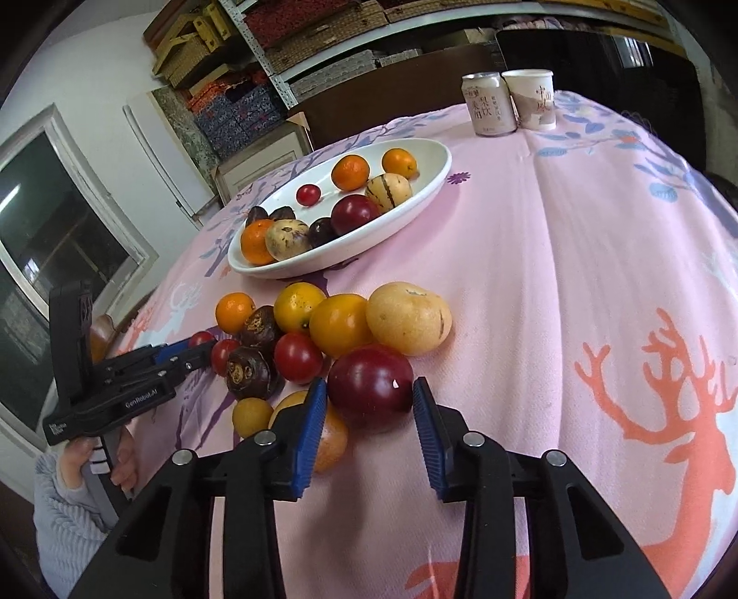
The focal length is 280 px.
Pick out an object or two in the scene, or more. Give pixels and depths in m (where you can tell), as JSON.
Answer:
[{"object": "pale yellow fruit", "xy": [408, 318], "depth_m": 0.130}, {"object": "yellow-orange fruit", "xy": [339, 325], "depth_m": 0.150}, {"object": "white dish", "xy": [438, 159]}, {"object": "red tomato", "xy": [298, 357], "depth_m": 0.156}, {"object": "dark red plum", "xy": [371, 383], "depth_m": 0.114}, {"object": "orange fruit", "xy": [335, 436], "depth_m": 0.122}]

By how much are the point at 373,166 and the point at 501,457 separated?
35.3 centimetres

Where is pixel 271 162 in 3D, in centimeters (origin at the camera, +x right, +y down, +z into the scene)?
(-47.4, -72.3, 115.7)

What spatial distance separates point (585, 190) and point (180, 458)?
289 millimetres

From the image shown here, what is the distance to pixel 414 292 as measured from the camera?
138 millimetres

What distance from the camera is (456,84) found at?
2.522 feet

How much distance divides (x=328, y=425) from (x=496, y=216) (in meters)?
0.187

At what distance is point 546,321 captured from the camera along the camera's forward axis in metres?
0.126

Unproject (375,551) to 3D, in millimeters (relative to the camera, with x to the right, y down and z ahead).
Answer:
(2, 101, 90)

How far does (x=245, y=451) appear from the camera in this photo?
0.228 feet

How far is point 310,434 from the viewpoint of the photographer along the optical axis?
0.294 ft

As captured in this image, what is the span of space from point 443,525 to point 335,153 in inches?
22.59

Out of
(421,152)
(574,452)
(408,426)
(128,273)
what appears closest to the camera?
(574,452)

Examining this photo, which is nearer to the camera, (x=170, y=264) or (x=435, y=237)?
(x=435, y=237)

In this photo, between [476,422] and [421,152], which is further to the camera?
[421,152]

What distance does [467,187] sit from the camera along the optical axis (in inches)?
9.34

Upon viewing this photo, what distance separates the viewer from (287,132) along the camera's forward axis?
104.0cm

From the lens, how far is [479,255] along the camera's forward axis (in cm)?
17.8
